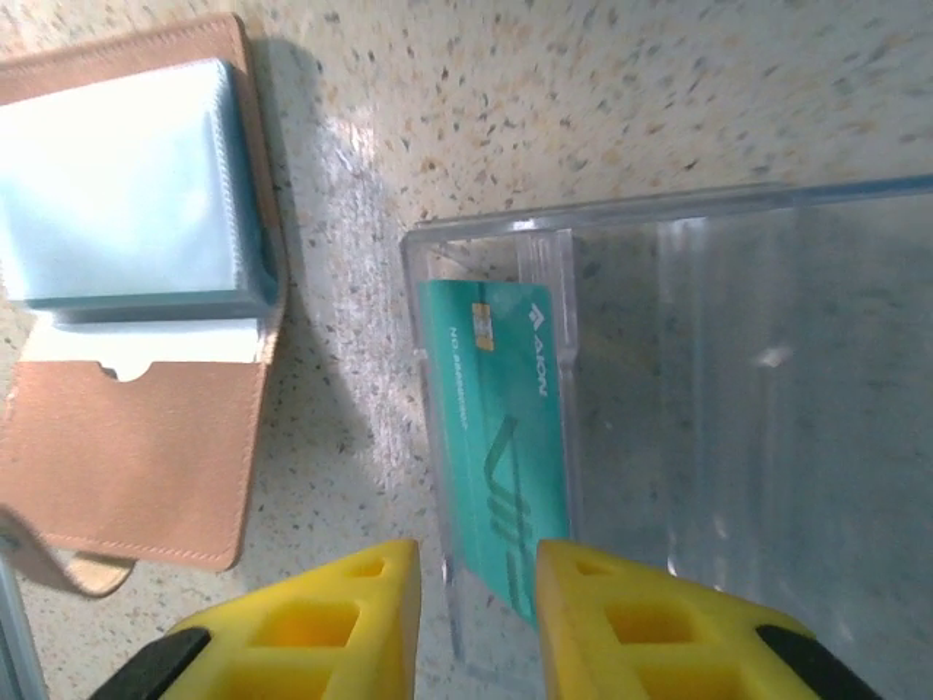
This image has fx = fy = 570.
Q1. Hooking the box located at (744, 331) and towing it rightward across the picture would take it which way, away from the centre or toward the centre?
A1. away from the centre

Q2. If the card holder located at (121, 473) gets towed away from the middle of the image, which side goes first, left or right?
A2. left

